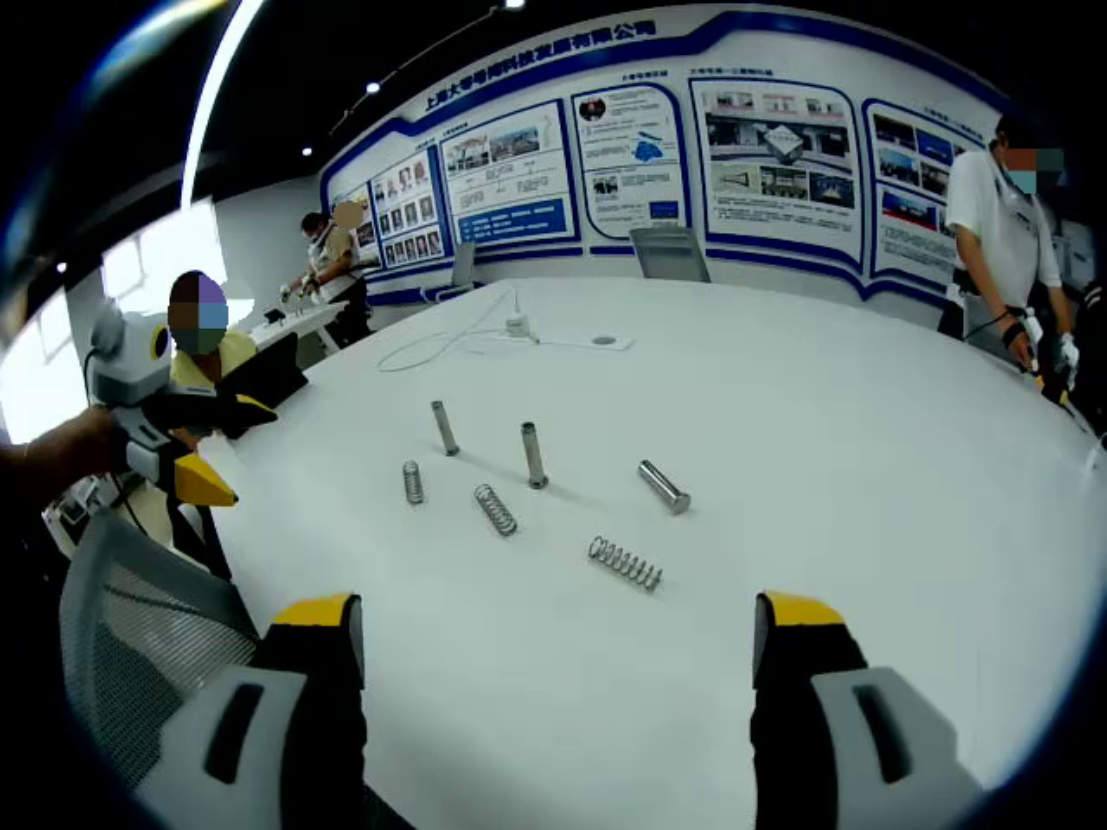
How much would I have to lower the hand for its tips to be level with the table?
roughly 8.3 centimeters
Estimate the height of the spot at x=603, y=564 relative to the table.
roughly 0.0 centimeters
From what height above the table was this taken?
roughly 20.2 centimeters
